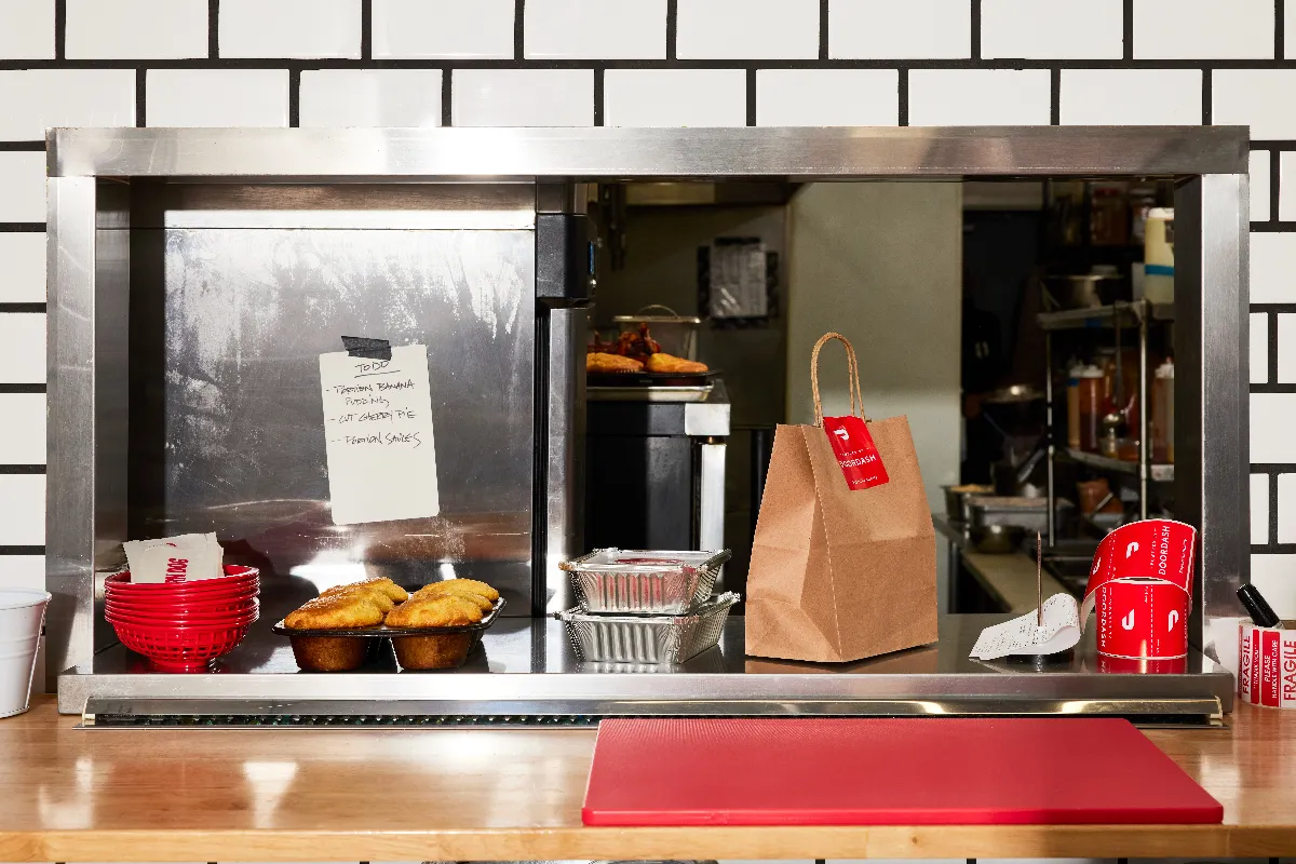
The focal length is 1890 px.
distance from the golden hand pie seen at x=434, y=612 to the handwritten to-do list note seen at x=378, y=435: 1.2 feet
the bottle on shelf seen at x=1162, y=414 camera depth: 12.3 feet
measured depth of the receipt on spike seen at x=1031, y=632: 6.8 feet
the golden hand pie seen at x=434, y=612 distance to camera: 6.5 feet
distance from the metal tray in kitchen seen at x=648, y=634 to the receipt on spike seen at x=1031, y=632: 1.4 feet
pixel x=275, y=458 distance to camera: 7.5 feet
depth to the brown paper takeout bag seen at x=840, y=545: 6.6 feet
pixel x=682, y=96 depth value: 6.9 feet
